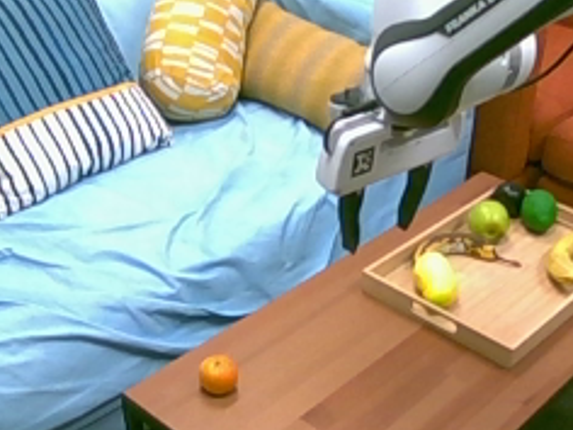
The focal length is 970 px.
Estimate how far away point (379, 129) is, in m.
1.03
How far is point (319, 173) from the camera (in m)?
1.05
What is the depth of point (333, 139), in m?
1.02
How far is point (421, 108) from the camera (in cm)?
87.9
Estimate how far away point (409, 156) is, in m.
1.09
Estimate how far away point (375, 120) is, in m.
1.04
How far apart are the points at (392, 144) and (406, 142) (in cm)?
2.1
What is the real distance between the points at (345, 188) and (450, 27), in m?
0.26
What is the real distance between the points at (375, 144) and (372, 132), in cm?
2.1
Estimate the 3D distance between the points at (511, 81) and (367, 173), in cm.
19.3
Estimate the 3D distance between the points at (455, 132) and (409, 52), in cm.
27.7
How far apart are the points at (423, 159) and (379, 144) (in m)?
0.08
